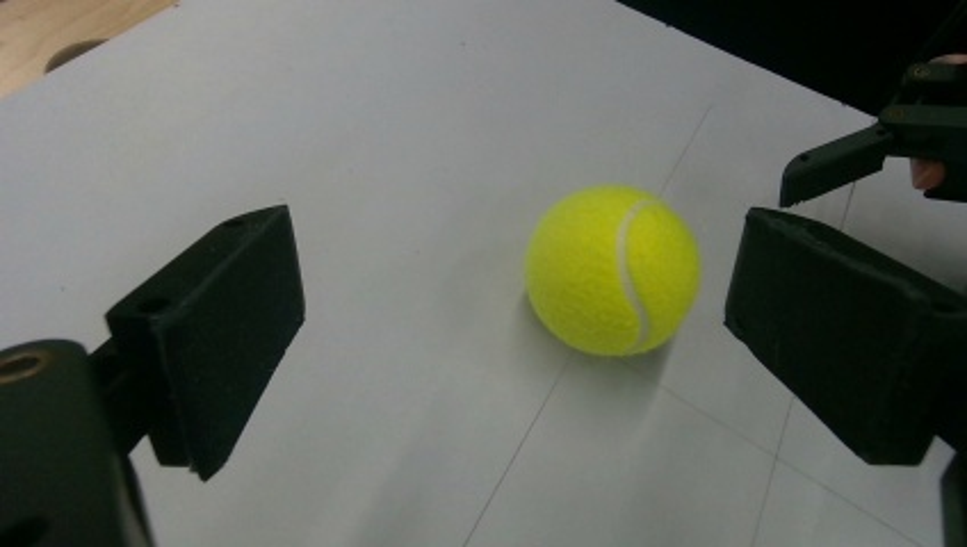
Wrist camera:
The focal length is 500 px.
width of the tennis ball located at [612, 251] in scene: 6.1 cm
